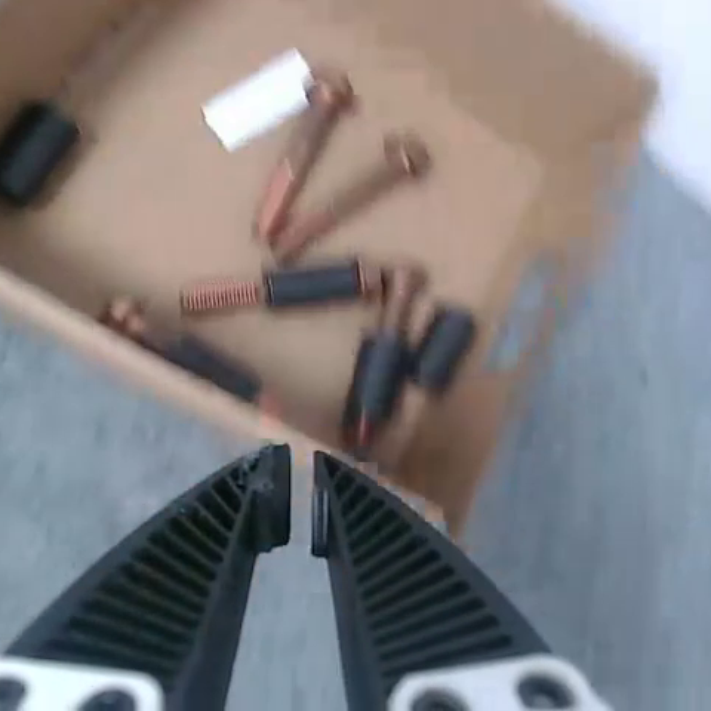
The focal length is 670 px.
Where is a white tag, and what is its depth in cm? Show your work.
Position in the image: (256, 101)
Opposite edges: (246, 77), (277, 127)
Apparent span = sqrt((277 - 246)**2 + (127 - 77)**2) = 59 px
Actual span ~ 2.3 cm
Distance from the camera = focal length * actual span / apparent span = 670 * 2.3 / 59 = 26.1 cm
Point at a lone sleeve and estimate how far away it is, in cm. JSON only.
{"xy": [31, 148], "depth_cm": 22.8}
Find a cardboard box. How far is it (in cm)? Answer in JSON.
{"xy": [138, 222], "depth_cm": 25.0}
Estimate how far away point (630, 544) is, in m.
0.28
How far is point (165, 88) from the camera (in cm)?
26.1
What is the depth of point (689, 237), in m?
0.32
